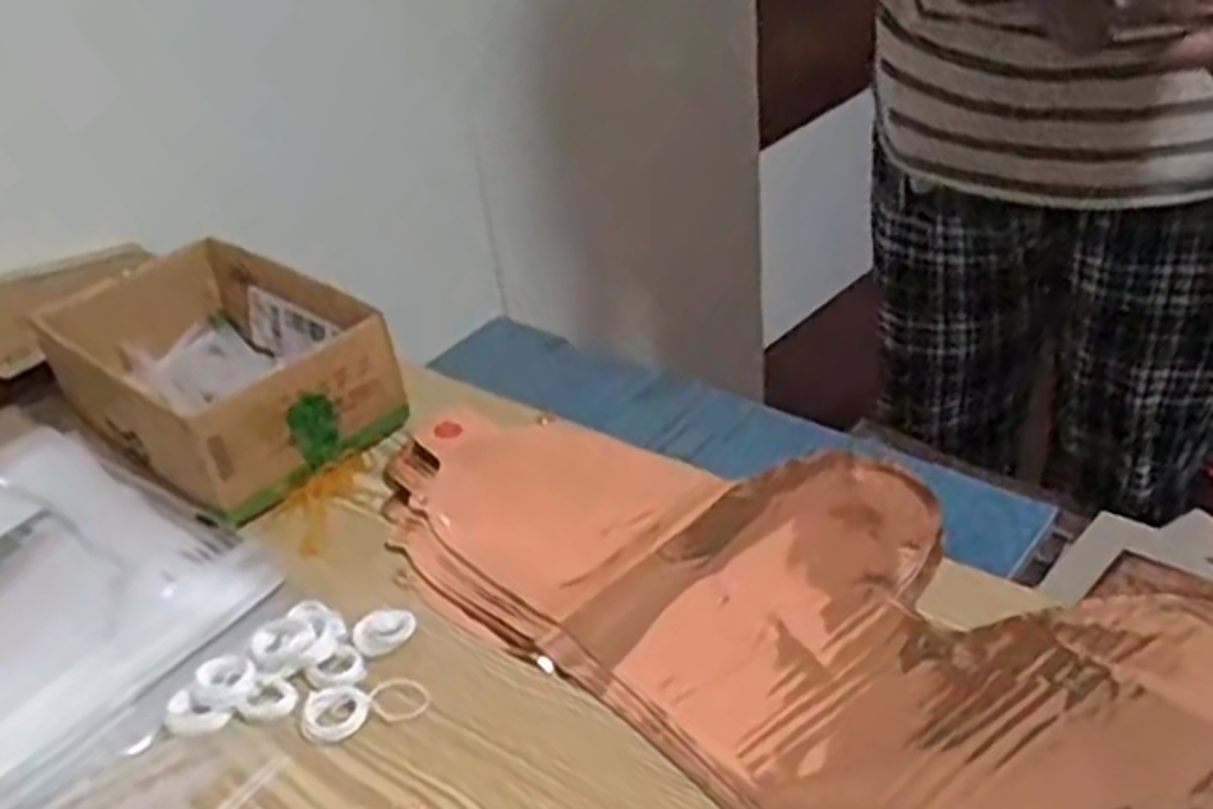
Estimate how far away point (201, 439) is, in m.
0.615
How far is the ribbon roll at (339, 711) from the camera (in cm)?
48.9
